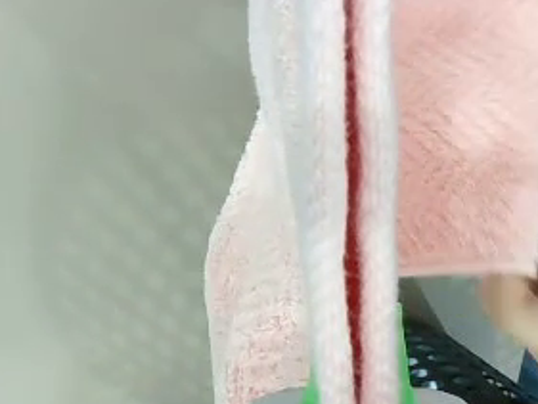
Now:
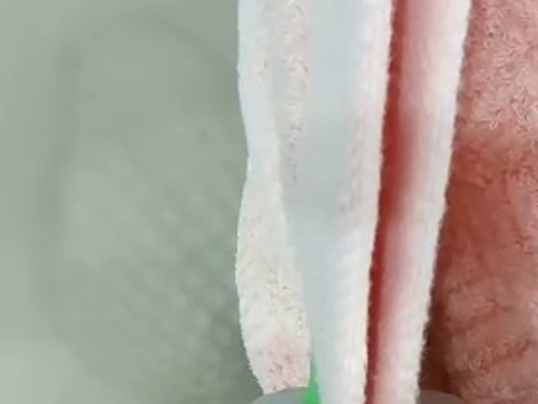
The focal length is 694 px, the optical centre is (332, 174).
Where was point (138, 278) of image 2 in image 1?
[138, 279]
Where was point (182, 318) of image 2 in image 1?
[182, 319]
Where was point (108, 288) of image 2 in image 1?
[107, 289]
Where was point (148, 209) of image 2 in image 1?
[148, 210]
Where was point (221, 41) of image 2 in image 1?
[220, 42]
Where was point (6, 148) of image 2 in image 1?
[6, 149]
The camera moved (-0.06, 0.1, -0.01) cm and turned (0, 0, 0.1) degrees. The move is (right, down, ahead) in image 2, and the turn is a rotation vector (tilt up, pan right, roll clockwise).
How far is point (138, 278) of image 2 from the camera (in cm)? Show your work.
In image 1: (138, 279)
Lens distortion: too large to triangulate
Depth: about 50.9 cm
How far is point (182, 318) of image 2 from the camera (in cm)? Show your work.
In image 1: (182, 319)
Lens distortion: small
With the camera's turn undone = (182, 319) rotated by (0, 0, -0.1) degrees = (182, 319)
Parallax in y = 319 - 318 = 1 px, too small to triangulate
Depth: about 52.5 cm
